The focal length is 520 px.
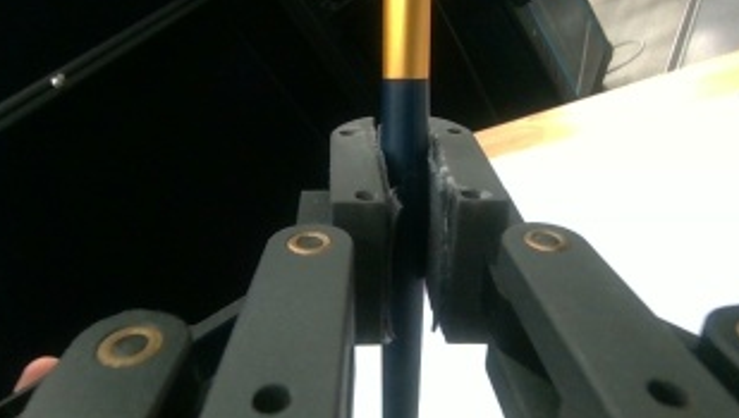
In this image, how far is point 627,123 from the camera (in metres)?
0.365

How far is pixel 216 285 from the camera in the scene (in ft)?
4.056

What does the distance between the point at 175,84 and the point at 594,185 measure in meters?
1.090

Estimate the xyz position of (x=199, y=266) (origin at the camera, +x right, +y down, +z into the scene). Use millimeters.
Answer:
(-396, 133, 1213)

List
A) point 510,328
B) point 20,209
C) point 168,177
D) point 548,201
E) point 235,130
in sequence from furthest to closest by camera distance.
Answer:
point 235,130 > point 168,177 > point 20,209 > point 548,201 > point 510,328

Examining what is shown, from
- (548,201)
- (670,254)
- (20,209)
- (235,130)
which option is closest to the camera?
(670,254)

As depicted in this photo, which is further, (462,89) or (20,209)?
(462,89)

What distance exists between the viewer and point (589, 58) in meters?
1.899

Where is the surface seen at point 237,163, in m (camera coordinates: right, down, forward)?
(-0.328, -0.114, 1.285)

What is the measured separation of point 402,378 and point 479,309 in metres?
0.033

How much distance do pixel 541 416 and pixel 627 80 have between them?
83.74 inches

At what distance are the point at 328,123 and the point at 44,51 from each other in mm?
706

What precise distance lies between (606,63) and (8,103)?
1.937 meters

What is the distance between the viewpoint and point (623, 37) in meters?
2.236

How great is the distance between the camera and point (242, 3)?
1309 millimetres

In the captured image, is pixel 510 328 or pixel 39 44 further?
pixel 39 44

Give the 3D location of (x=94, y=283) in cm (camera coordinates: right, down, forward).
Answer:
(-57.5, 15.4, 108.2)

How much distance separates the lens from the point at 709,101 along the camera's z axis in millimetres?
330

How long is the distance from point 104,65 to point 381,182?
1183mm

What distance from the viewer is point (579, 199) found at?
331mm

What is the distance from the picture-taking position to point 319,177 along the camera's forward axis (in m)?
1.435

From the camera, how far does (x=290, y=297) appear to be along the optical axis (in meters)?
0.063

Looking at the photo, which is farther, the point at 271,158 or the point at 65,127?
the point at 271,158
